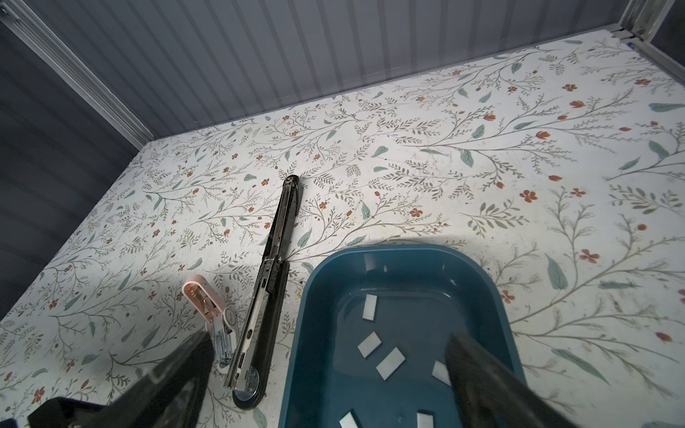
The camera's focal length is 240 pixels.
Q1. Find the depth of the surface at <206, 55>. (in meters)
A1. approximately 0.578 meters

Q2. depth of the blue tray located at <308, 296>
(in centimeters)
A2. approximately 23.0 centimeters

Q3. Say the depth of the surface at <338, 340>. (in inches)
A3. approximately 10.1 inches

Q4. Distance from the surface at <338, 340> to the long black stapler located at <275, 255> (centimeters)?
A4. approximately 12.6 centimeters

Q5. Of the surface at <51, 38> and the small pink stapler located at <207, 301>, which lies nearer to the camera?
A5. the small pink stapler located at <207, 301>

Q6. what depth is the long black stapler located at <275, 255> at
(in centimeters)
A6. approximately 32.0 centimeters

